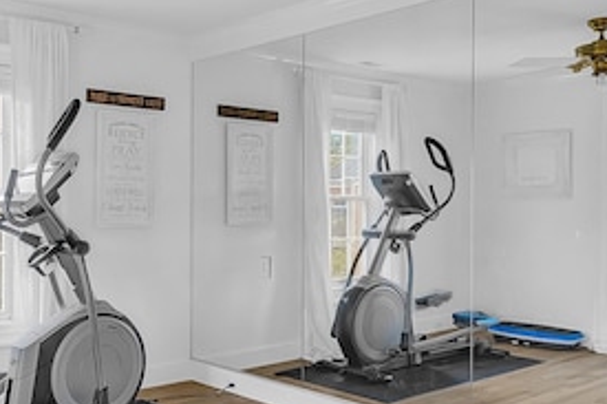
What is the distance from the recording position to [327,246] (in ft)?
15.2

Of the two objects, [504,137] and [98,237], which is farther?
[98,237]

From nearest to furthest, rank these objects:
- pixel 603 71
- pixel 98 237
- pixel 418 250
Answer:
1. pixel 603 71
2. pixel 418 250
3. pixel 98 237

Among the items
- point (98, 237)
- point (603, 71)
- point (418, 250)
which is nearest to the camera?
point (603, 71)

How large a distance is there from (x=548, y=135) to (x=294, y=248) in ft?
5.91

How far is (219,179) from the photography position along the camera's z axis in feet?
17.2

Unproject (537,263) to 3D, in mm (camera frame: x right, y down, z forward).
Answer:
(1108, 301, 3699)

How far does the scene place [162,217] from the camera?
5.28 meters

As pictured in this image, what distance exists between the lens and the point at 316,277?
15.4 feet

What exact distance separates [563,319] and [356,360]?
4.28 feet

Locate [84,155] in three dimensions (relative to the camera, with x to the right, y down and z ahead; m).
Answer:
(-1.51, -0.32, 4.83)

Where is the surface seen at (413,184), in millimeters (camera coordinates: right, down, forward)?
(584, -95, 4111)

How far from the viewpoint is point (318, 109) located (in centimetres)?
460

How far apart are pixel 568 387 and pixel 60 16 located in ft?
12.0

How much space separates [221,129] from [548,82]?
7.77 ft

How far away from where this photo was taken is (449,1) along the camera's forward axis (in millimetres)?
3960

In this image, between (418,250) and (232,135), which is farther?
(232,135)

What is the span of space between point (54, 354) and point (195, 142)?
216cm

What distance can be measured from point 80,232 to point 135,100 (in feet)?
3.40

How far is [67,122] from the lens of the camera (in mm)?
3633

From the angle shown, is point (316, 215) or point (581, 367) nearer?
point (581, 367)

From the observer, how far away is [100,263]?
490cm

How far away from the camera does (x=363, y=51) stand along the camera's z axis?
438cm
